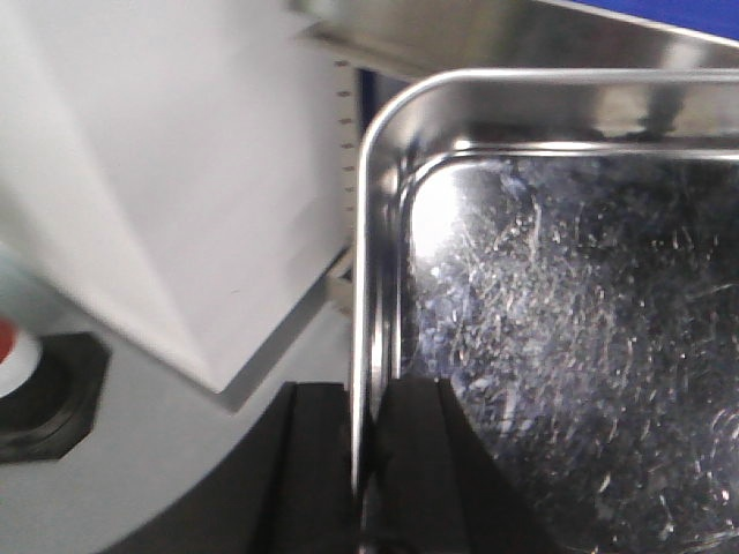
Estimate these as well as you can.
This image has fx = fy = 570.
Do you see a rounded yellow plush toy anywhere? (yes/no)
No.

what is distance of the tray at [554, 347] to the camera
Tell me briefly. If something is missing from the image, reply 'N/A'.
The tray at [554, 347] appears at a camera distance of 15.2 cm.

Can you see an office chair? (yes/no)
No.

